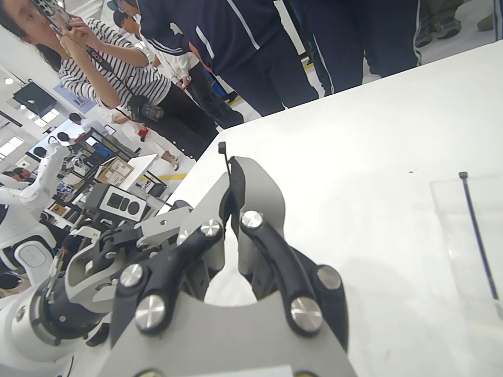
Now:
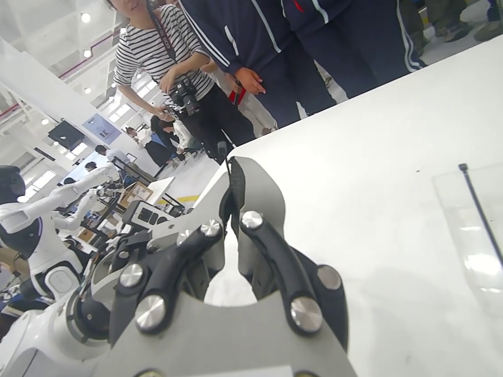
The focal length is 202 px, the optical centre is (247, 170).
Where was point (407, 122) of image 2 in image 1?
[406, 120]
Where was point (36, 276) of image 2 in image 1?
[4, 250]
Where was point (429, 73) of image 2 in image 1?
[431, 71]
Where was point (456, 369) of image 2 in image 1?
[435, 367]
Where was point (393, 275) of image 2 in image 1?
[381, 274]
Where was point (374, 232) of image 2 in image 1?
[364, 230]
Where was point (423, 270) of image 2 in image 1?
[410, 271]
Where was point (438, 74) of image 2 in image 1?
[439, 72]
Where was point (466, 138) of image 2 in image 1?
[463, 143]
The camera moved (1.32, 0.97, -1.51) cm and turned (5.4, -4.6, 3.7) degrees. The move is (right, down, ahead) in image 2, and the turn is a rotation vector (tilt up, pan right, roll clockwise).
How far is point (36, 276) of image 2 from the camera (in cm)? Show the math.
Same point in image 1: (4, 250)
Lens distortion: small
Without the rotation = (4, 250) rotated by (-5.4, 4.6, -3.7) degrees = (37, 279)
Parallax in y = 279 − 276 = 3 px, too small to triangulate
Depth ≈ 115.1 cm
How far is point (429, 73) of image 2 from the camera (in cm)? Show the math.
Same point in image 1: (431, 71)
Lens distortion: small
Without the rotation = (431, 71) rotated by (-5.4, 4.6, -3.7) degrees = (447, 75)
Parallax in x = 447 − 429 = 18 px
Pixels from centre = 447 − 247 = 200 px
Depth = (focal length × move right − pixels from centre × move ahead) ÷ parallax = (202 × 1.32 − 200 × (-1.51)) ÷ 18 = (266.64 − (-302)) ÷ 18 = 568.64 ÷ 18 = 31.6 cm
